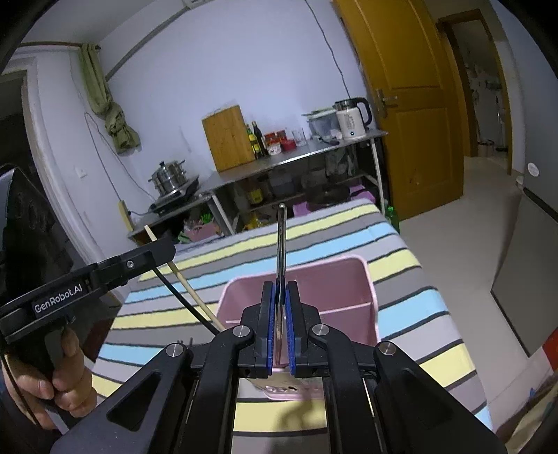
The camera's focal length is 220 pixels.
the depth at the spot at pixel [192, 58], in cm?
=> 113.4 cm
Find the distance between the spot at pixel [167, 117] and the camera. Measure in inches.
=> 53.5 in
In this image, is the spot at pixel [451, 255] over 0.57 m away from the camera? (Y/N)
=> Y
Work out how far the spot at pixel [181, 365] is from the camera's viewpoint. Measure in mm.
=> 58 mm
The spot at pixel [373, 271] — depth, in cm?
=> 34.3 cm
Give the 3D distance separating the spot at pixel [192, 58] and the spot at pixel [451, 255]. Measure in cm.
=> 229.0 cm
